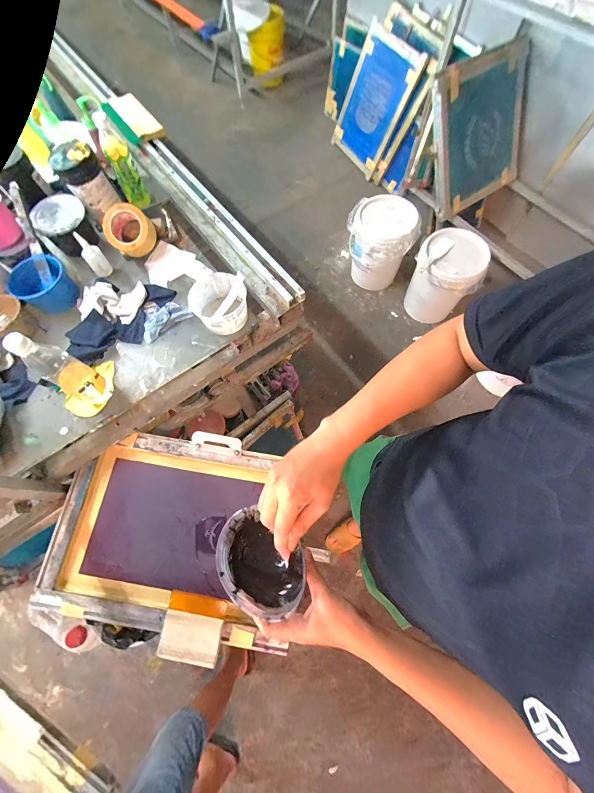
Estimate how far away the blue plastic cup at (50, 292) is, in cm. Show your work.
Endpoints: (13, 268), (78, 300)
Actual span ≈ 17.8 cm
Span in the image = √((78 - 13)² + (300 - 268)²) = 72 px
Focal length ≈ 300 px
Distance = focal length · actual span / span in the image = 300 · 17.8 / 72 = 74.2 cm
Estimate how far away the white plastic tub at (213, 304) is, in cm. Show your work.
Endpoints: (218, 272), (218, 335)
Actual span ≈ 14.7 cm
Span in the image = 335 - 272 = 63 px
Distance = focal length · actual span / span in the image = 300 · 14.7 / 63 = 70.0 cm
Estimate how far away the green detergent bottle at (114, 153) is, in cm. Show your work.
Endpoints: (87, 96), (144, 210)
Actual span ≈ 33.4 cm
Span in the image = √((144 - 87)² + (210 - 96)²) = 127 px
Distance = focal length · actual span / span in the image = 300 · 33.4 / 127 = 78.9 cm
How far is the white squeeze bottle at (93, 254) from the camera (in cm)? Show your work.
Endpoints: (74, 231), (109, 276)
Actual span ≈ 14.4 cm
Span in the image = √((109 - 74)² + (276 - 231)²) = 57 px
Distance = focal length · actual span / span in the image = 300 · 14.4 / 57 = 75.8 cm
